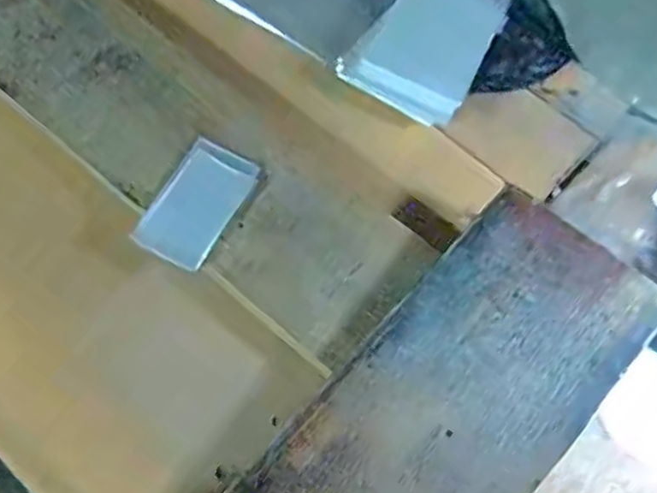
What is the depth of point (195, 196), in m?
0.614
